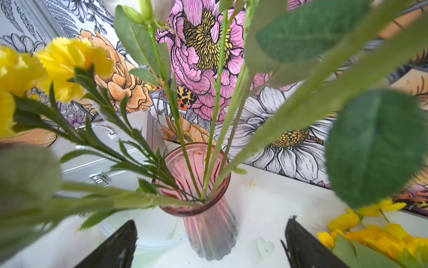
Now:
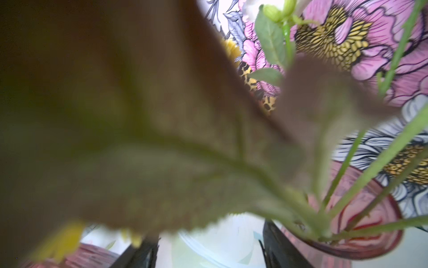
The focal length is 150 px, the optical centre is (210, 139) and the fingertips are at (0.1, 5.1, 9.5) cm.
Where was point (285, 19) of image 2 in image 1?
[148, 22]
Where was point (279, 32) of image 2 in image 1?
[145, 34]
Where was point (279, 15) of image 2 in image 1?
[140, 18]
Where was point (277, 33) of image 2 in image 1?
[143, 35]
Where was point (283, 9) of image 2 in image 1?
[142, 13]
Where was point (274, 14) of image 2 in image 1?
[135, 16]
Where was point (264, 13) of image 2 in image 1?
[125, 14]
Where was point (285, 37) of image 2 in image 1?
[152, 39]
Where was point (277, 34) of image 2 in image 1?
[143, 36]
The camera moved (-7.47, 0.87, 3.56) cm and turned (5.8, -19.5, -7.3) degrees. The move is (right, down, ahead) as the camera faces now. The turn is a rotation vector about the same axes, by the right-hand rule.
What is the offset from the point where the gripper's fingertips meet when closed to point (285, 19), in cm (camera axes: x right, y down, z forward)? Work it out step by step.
In image 1: (148, 22)
Lens distortion: small
Without the rotation = (148, 22) rotated by (-5.8, 19.5, 7.3) degrees = (217, 48)
Disparity in x = 217 - 285 = -68 px
Pixels from centre = 217 - 210 = 7 px
Depth = (focal length * move right - pixels from centre * move ahead) / disparity = (150 * (-7.47) - 7 * 3.56) / (-68) = (-1120.5 - 24.92) / (-68) = -1145.42 / (-68) = 16.8 cm
Right of the camera ~ 8.4 cm
Down from the camera ~ -12.6 cm
Offset = (right, down, depth) - fingertips = (8.4, -12.6, 16.8) - (0.1, 5.1, 9.5) = (8.3, -17.7, 7.3) cm
Between the fingers? no
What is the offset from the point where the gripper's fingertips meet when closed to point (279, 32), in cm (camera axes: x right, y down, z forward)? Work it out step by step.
In image 1: (145, 34)
Lens distortion: small
Without the rotation = (145, 34) rotated by (-5.8, 19.5, 7.3) degrees = (213, 58)
Disparity in x = 213 - 279 = -66 px
Pixels from centre = 213 - 210 = 3 px
Depth = (focal length * move right - pixels from centre * move ahead) / disparity = (150 * (-7.47) - 3 * 3.56) / (-66) = (-1120.5 - 10.68) / (-66) = -1131.18 / (-66) = 17.1 cm
Right of the camera ~ 8.0 cm
Down from the camera ~ -11.4 cm
Offset = (right, down, depth) - fingertips = (8.0, -11.4, 17.1) - (0.1, 5.1, 9.5) = (7.9, -16.5, 7.6) cm
Between the fingers? no
